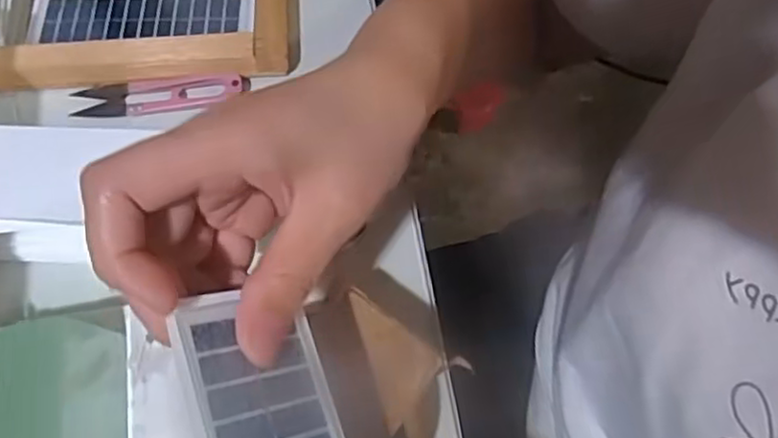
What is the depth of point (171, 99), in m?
0.411
